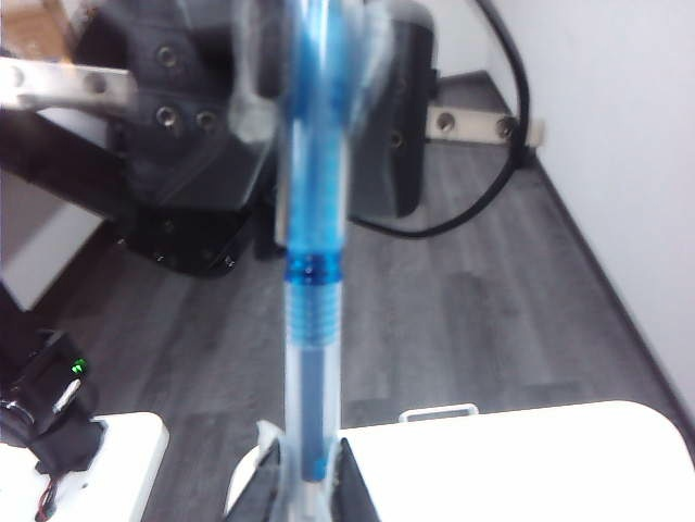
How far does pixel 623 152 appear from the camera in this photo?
125.7 cm

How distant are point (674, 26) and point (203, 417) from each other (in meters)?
1.461

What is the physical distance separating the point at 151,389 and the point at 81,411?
1.132 meters

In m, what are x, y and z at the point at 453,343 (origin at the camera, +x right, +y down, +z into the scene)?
(0.290, 0.243, 1.436)

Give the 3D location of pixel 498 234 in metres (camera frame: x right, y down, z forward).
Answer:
(0.527, -0.091, 1.792)

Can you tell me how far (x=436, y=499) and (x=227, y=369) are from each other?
117.2cm

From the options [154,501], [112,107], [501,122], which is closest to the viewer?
[112,107]

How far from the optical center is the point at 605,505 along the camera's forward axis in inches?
17.42

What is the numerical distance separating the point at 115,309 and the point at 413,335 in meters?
1.163

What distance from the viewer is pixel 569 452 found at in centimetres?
48.6

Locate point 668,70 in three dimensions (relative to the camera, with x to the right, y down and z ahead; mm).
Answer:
(643, -386, 1011)

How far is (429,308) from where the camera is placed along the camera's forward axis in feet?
5.140

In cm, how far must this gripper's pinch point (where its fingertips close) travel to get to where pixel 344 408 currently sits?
128.6

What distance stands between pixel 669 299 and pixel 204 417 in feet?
4.035

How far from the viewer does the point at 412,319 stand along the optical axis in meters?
1.542

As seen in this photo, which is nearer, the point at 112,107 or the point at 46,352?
the point at 112,107

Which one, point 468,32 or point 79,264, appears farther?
point 468,32

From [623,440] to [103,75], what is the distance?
533 mm

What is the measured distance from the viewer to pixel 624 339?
1.337 meters

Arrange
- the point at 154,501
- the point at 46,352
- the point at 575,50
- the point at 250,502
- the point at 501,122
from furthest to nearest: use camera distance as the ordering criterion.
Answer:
the point at 575,50 > the point at 154,501 > the point at 46,352 > the point at 501,122 > the point at 250,502

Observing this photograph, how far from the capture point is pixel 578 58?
1.459 meters

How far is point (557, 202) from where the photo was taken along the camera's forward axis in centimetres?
182.2

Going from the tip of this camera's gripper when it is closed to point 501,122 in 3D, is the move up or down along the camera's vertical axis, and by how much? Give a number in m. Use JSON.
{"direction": "up", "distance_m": 0.088}

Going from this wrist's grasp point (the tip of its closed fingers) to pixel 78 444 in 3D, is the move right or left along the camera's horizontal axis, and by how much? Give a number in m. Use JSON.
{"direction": "left", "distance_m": 0.258}

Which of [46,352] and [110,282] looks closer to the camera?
[46,352]

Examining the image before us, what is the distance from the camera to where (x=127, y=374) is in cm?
160.7

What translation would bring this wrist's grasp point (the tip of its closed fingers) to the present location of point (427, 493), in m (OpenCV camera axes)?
(0.080, 0.188, 0.383)
